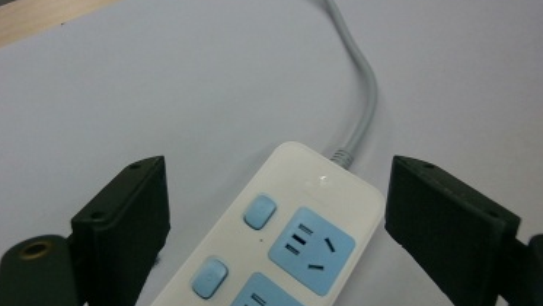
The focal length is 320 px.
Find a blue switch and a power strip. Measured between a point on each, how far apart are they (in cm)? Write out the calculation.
Blue switch: at (211, 274), depth ≈ 15.8 cm
Power strip: at (262, 276), depth ≈ 15.7 cm
Gap in the image plane ≈ 2.6 cm
Depth gap = 15.8 − 15.7 = 0.1 cm
Distance = √(gap in the image plane² + depth gap²) = √(2.6² + 0.1²) = 2.6 cm
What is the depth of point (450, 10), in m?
0.298
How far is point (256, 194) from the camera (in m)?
0.177
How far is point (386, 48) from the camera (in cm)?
27.4
